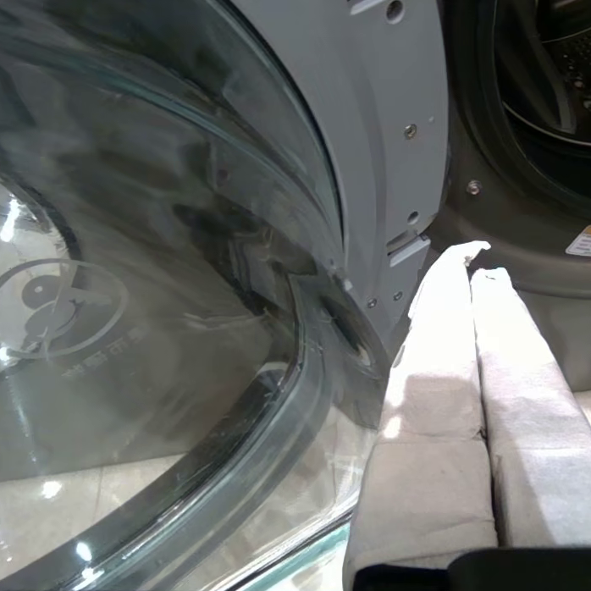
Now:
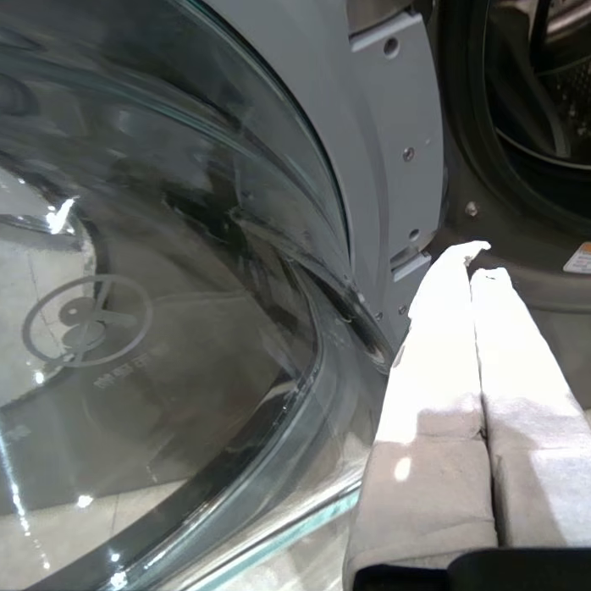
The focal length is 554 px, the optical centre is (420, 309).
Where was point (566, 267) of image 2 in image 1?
[569, 250]
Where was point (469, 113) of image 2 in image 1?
[475, 86]
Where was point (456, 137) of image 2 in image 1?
[460, 111]
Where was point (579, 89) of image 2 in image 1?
[587, 59]
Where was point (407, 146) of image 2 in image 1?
[409, 123]
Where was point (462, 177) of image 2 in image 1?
[465, 154]
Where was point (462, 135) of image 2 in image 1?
[467, 108]
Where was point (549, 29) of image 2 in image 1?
out of view
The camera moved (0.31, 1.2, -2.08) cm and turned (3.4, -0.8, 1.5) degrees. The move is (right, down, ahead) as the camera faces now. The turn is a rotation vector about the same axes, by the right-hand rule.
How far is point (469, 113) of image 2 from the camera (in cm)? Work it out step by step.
In image 1: (475, 86)
Lens distortion: small
Corrected for the turn = (475, 86) rotated by (-3.4, 0.8, -1.5) degrees = (476, 122)
Disparity in y = 122 − 113 = 9 px, too small to triangulate
Estimated depth ≈ 37.8 cm
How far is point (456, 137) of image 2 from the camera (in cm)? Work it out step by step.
In image 1: (460, 111)
Lens distortion: small
Corrected for the turn = (460, 111) rotated by (-3.4, 0.8, -1.5) degrees = (462, 146)
Disparity in y = 146 − 137 = 9 px, too small to triangulate
Estimated depth ≈ 39.5 cm
